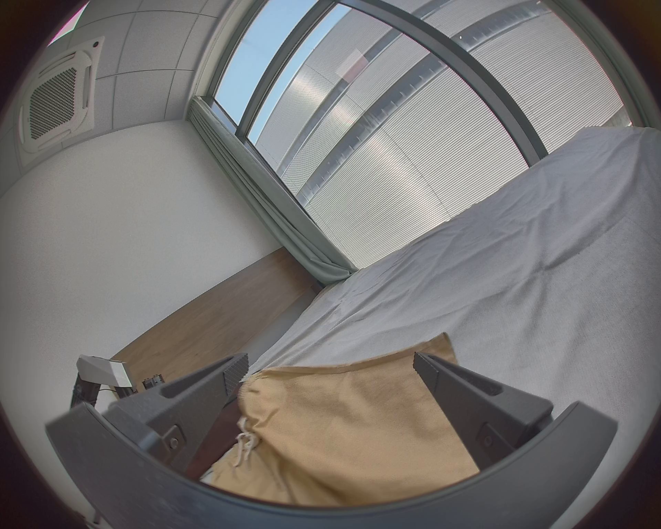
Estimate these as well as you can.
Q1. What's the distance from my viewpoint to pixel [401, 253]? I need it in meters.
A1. 0.873 meters

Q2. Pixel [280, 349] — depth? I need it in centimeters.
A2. 72.8 centimeters

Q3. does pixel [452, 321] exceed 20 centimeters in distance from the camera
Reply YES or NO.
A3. YES

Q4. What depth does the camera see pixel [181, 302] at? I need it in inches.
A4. 32.8 inches

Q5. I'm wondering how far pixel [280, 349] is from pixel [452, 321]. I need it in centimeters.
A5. 68.7 centimeters

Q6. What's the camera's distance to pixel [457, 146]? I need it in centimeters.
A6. 68.9 centimeters

